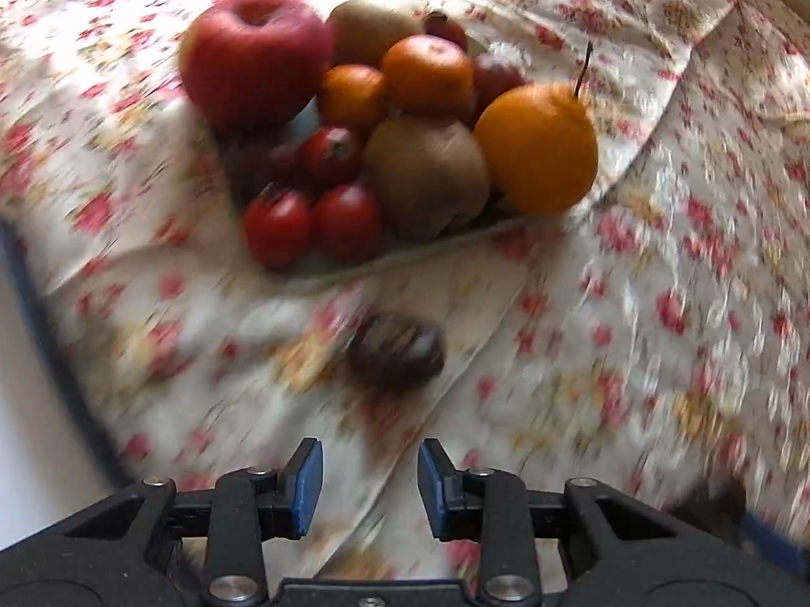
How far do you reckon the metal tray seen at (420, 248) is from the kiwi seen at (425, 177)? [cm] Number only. 3.8
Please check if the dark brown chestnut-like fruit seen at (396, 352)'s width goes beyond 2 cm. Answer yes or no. yes
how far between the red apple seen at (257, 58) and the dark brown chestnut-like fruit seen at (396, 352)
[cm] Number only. 13.5
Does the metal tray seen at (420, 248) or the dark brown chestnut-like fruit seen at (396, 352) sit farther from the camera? metal tray
